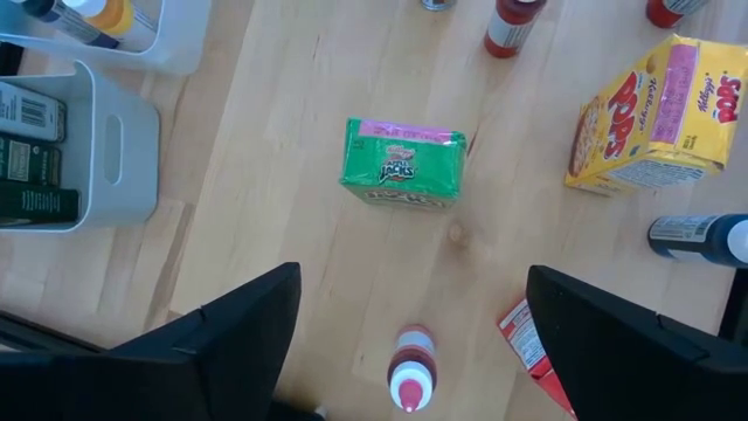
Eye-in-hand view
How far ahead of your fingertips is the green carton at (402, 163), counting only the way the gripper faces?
Approx. 11.8 centimeters
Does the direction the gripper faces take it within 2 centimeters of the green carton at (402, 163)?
Yes
